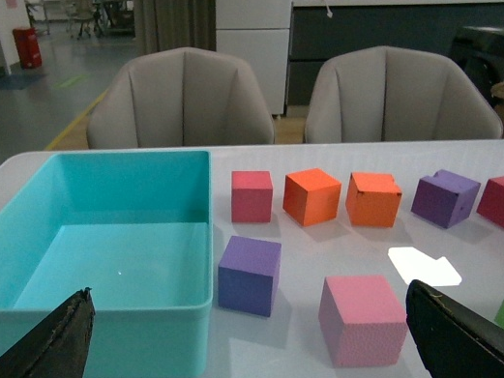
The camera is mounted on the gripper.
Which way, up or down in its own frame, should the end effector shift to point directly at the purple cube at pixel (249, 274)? Down
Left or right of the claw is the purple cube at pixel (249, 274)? Right
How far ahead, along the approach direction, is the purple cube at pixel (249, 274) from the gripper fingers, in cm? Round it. About 22 centimetres
